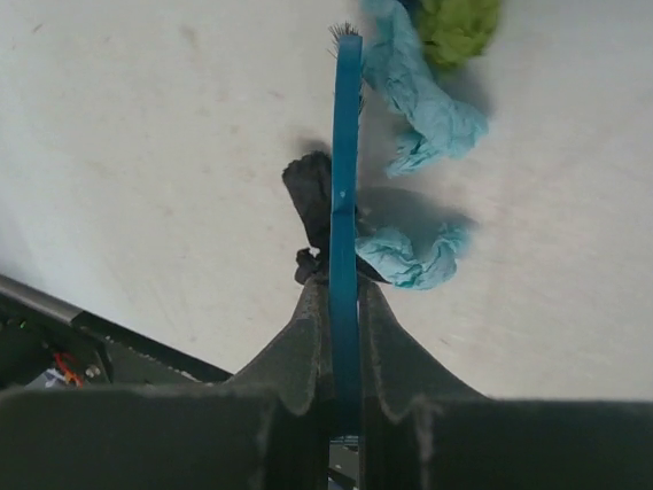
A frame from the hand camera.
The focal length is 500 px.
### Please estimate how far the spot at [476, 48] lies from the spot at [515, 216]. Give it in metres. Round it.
~0.08 m

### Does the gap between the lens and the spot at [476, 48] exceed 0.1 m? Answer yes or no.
Yes

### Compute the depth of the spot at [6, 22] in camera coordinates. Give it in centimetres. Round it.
~32 cm

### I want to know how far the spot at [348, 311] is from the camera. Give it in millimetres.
~113 mm

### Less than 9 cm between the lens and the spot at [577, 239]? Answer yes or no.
No

